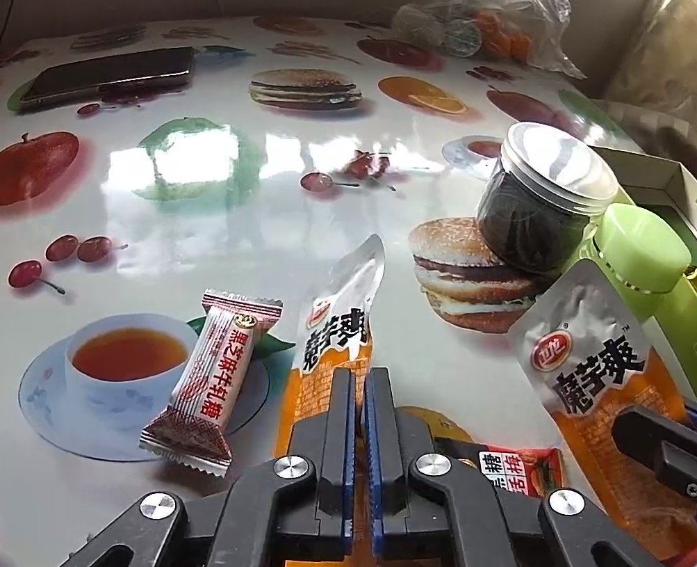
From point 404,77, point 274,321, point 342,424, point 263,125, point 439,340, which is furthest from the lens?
point 404,77

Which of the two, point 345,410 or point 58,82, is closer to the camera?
point 345,410

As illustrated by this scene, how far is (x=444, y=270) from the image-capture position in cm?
21.9

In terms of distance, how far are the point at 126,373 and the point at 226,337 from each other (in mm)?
48

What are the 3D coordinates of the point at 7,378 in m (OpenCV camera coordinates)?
(-0.149, 0.043, 0.140)

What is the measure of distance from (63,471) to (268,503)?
113 mm

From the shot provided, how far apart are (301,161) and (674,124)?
66.0 cm

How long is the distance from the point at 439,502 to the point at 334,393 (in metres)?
0.043

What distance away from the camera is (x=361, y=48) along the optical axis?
16.26 inches

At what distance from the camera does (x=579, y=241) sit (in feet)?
0.678

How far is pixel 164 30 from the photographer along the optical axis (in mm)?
396

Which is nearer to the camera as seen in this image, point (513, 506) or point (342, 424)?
point (513, 506)

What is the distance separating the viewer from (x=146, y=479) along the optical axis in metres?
0.132

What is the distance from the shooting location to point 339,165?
0.262 meters

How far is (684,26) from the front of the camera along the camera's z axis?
0.489m

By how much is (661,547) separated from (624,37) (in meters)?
0.844

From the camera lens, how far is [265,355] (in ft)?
0.568

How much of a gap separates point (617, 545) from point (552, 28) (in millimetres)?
513

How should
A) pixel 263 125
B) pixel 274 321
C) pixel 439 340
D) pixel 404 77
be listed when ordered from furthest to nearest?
1. pixel 404 77
2. pixel 263 125
3. pixel 439 340
4. pixel 274 321

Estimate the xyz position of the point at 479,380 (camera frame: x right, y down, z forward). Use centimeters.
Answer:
(5.8, 4.3, 18.0)

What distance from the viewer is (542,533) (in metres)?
0.064

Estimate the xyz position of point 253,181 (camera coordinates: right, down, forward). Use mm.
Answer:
(-56, -60, 242)

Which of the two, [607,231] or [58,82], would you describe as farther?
[58,82]
